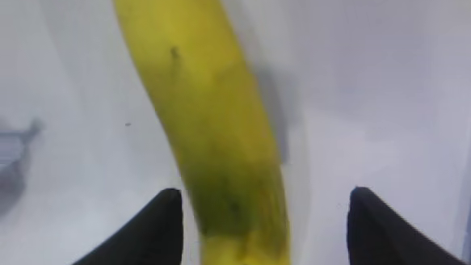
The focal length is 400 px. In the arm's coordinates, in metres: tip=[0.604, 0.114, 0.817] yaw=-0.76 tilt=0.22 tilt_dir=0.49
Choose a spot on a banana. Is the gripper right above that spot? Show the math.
Banana: pixel (199, 84)
Where the gripper would land: (266, 216)
Offset right in the image ≈ -0.019 m
Offset up in the image ≈ 0.040 m
Image right, in the arm's axes = (cos(yaw), sin(yaw)) = (cos(-0.76), sin(-0.76)) = (0.725, -0.689)
Image up, in the arm's axes = (-sin(yaw), cos(yaw)) = (0.689, 0.725)
Move = offset right × image right + offset up × image up = -0.019 × (0.725, -0.689) + 0.040 × (0.689, 0.725) = (0.014, 0.042) m
Target = tip + move = (0.604, 0.114) + (0.014, 0.042) = (0.618, 0.156) m
Distance to move = √(0.014² + 0.042²) = 0.044 m
Lined up (within 0.02 m)? 0.044 ≥ 0.02, so no
